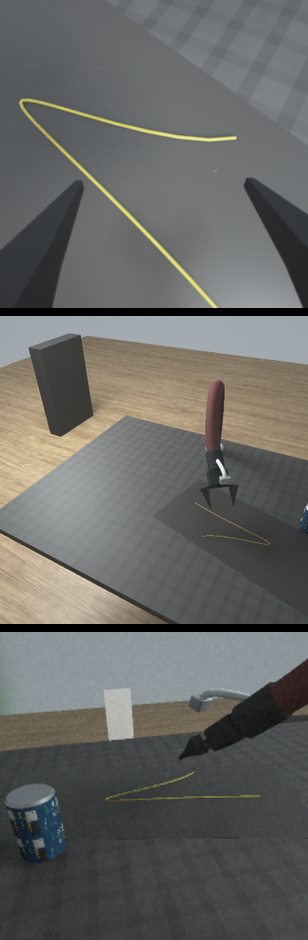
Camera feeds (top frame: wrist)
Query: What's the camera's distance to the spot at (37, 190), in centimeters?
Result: 18.6 cm.
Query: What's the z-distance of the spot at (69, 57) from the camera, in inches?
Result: 9.3 in.
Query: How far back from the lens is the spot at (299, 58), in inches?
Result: 9.2 in.
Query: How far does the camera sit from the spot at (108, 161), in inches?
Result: 7.7 in.
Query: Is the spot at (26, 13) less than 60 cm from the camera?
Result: Yes.
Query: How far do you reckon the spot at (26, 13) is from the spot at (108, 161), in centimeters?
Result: 25.7 cm.
